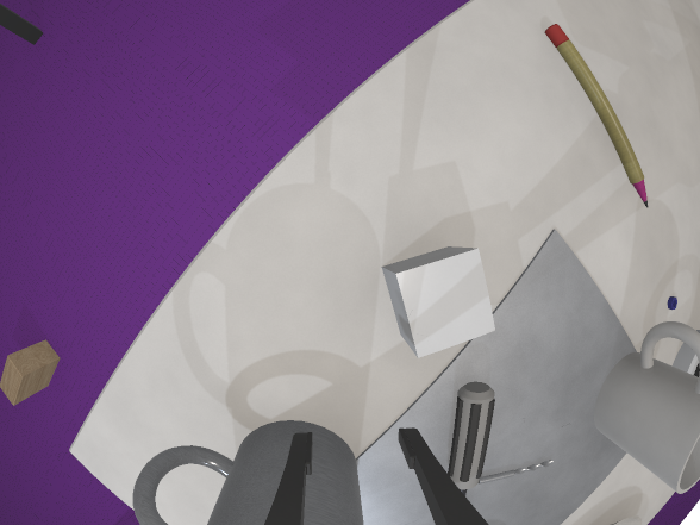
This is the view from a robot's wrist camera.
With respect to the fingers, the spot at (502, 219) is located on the right.
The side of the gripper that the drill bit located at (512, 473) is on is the right.
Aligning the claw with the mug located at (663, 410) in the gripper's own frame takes 184 millimeters to the right and 20 millimeters down.
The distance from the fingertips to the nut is 265 millimeters.
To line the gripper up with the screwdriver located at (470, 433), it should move 65 millimeters to the right and 30 millimeters down.
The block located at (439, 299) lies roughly 62 millimeters from the fingertips.
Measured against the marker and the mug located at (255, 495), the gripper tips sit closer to the mug.
